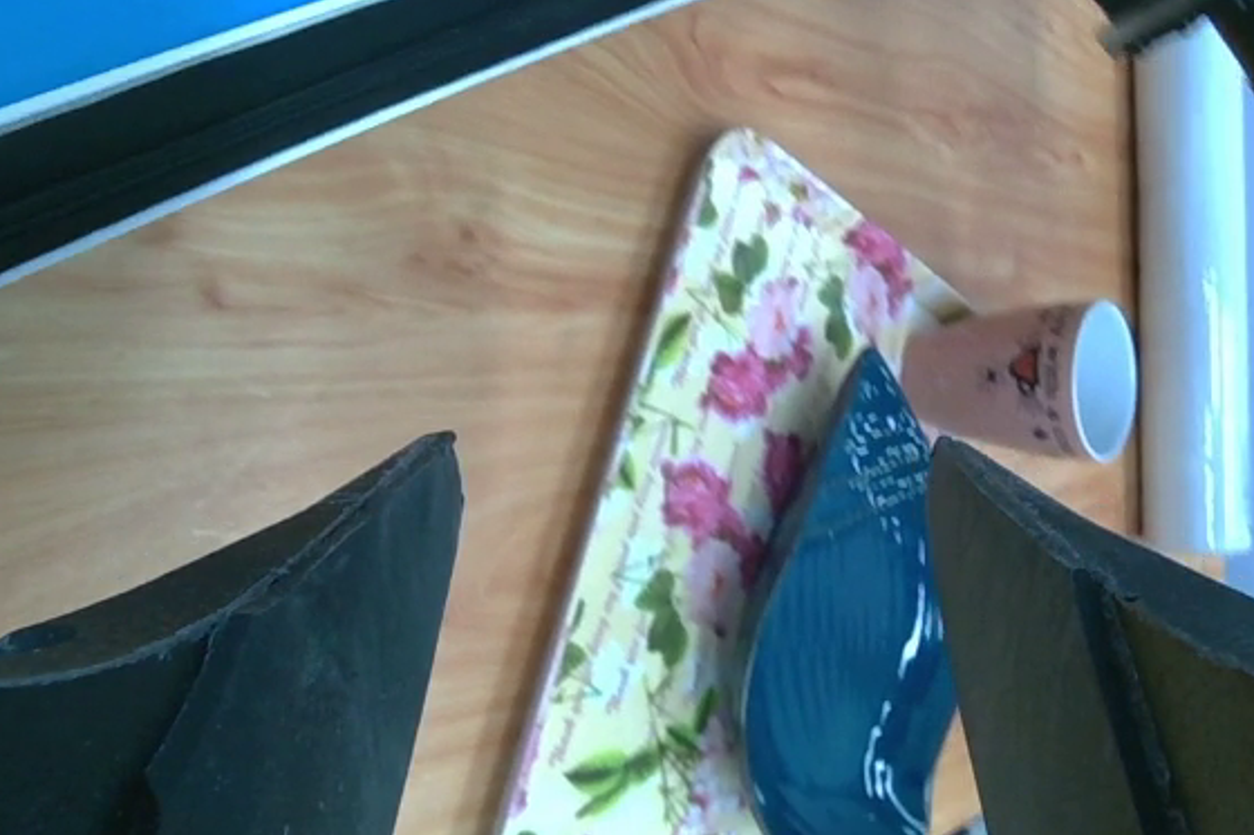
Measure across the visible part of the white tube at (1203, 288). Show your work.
Real span ≈ 6.5 cm
Edge pixels: (1142, 290), (1247, 288)
Span in the image = √((1247 − 1142)² + (290 − 288)²) = 105 px
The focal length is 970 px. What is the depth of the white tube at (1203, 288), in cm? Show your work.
Distance = focal length × real span ÷ span in the image = 970 × 6.5 ÷ 105 = 60.0 cm
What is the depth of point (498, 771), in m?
0.309
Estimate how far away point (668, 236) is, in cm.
36.1
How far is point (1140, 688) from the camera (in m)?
0.077
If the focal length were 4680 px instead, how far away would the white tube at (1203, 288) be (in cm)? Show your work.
Distance = focal length × real span ÷ span in the image = 4680 × 6.5 ÷ 105 = 289.7 cm
